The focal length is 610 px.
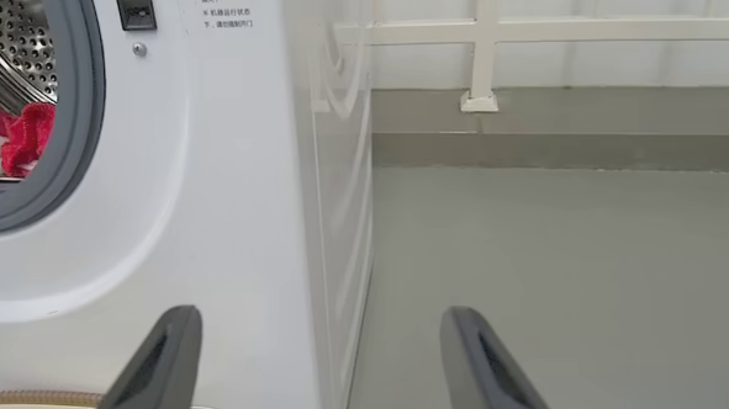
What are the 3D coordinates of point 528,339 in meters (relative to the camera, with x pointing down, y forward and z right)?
(0.183, 0.816, 0.218)

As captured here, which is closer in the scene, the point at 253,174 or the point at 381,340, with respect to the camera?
the point at 253,174

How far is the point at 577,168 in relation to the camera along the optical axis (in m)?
1.265

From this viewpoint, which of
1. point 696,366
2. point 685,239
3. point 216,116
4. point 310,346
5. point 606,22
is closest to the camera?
point 216,116

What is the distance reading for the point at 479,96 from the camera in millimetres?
1390

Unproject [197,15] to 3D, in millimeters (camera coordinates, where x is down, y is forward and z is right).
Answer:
(-110, 358, -98)

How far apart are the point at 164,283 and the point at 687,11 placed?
4.092 feet

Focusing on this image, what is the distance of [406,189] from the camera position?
4.010 ft

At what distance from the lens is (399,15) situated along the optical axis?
4.510 ft

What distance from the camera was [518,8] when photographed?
1349 mm

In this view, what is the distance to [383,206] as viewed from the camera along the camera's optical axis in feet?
3.805

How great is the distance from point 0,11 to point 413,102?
2.856 ft

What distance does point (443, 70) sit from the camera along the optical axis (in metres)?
1.460

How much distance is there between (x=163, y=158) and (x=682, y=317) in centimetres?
73.9

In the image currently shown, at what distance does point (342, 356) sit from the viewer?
0.630 metres

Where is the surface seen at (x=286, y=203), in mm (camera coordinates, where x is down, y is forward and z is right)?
(0, 415, -54)

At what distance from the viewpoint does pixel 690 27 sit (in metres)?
1.285

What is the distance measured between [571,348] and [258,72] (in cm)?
60.4

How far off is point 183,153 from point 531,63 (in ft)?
3.928

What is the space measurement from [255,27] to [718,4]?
121.0cm

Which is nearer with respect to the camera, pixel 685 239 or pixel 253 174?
pixel 253 174

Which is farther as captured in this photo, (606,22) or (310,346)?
(606,22)

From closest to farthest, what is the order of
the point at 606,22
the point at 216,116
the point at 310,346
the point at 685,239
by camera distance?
the point at 216,116
the point at 310,346
the point at 685,239
the point at 606,22
